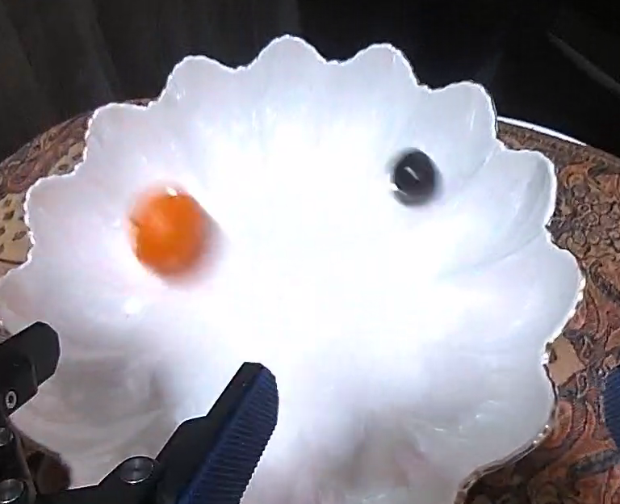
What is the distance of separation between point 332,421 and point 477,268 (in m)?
0.10

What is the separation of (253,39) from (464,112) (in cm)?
40.0

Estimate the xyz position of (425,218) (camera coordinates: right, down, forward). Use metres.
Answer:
(0.063, -0.018, 0.265)

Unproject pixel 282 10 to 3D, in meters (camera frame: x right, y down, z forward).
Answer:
(-0.046, -0.284, 0.549)

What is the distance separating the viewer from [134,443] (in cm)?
22.1

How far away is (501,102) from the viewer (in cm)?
41.4

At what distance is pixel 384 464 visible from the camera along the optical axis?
0.20 meters

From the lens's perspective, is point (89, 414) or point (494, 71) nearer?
point (89, 414)

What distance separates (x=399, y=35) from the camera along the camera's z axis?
17.83 inches

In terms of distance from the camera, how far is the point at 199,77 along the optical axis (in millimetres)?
289

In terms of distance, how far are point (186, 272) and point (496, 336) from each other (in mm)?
170

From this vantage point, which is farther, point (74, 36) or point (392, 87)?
point (74, 36)

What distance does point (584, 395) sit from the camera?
21.4 cm

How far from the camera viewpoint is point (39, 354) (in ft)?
0.47

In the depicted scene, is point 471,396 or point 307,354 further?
point 307,354

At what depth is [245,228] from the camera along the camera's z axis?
29.3 cm

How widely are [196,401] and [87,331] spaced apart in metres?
0.07
